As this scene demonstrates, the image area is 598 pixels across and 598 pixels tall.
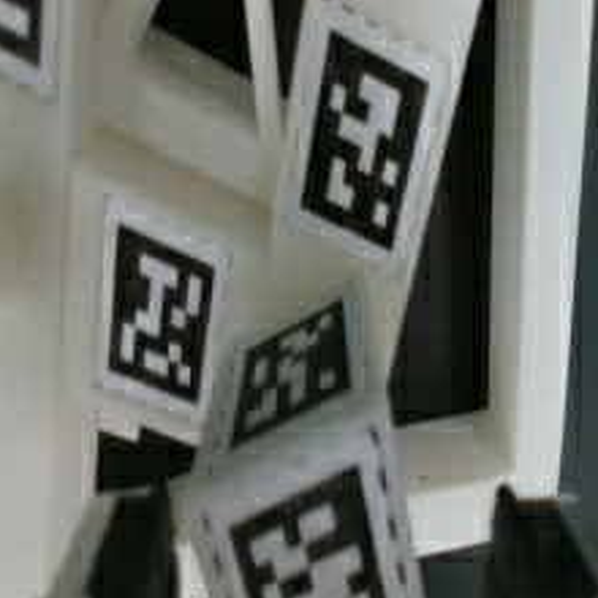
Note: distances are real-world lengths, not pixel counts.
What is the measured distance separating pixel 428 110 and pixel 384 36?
0.040ft

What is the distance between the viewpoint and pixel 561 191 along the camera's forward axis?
0.162 m

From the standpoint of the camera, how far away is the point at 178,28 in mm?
173

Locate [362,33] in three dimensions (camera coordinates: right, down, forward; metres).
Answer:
(0.012, -0.029, 0.082)

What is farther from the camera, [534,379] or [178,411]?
[534,379]

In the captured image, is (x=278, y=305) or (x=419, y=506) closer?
(x=278, y=305)

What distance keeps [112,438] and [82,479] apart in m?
0.105

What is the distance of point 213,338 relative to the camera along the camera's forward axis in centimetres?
9.7

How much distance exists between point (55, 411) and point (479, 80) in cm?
16.8

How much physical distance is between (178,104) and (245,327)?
31 millimetres

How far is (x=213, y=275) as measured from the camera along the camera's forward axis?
0.308 ft

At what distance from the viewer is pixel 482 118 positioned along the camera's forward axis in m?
0.184

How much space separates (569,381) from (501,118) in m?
0.090

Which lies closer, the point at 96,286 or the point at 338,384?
the point at 338,384

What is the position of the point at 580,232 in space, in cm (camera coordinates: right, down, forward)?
(12.9, -1.7, 19.6)

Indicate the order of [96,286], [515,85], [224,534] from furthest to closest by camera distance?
[515,85] > [96,286] > [224,534]

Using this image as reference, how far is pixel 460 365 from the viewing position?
0.211 meters

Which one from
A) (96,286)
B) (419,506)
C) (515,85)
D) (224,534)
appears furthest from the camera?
(419,506)

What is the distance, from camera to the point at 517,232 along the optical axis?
0.567ft

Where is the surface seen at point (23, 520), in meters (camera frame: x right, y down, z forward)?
(-0.068, 0.031, 0.107)

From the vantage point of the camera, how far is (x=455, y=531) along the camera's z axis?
0.197 meters

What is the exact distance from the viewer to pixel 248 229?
0.094 m
